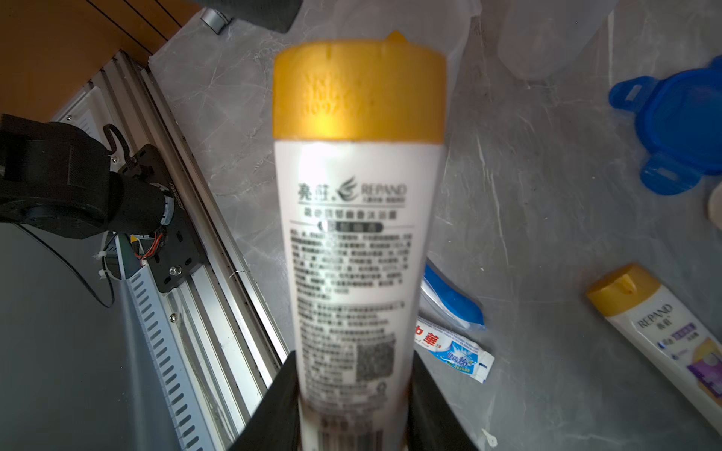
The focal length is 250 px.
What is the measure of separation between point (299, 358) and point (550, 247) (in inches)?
9.62

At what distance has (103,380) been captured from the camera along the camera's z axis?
31.4 centimetres

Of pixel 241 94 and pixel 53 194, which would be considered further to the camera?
pixel 241 94

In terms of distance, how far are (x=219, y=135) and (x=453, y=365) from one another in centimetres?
37.1

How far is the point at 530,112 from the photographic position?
0.248 metres

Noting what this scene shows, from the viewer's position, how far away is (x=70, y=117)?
0.432m

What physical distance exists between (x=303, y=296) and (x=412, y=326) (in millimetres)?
30

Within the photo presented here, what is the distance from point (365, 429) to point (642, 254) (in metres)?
0.272

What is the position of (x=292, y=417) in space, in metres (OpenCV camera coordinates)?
(-0.015, 0.045, 0.062)

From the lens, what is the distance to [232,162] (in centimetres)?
32.8

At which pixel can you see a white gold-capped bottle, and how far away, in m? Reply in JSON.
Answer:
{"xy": [357, 219], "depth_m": 0.054}

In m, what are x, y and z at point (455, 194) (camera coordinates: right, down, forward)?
(0.102, -0.024, 0.251)

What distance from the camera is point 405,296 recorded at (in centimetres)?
6.2

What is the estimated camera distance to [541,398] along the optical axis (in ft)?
0.668

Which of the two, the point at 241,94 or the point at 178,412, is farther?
the point at 241,94

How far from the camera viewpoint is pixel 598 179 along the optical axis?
0.223 meters

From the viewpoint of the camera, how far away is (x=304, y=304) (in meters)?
0.061

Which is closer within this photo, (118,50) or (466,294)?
(466,294)
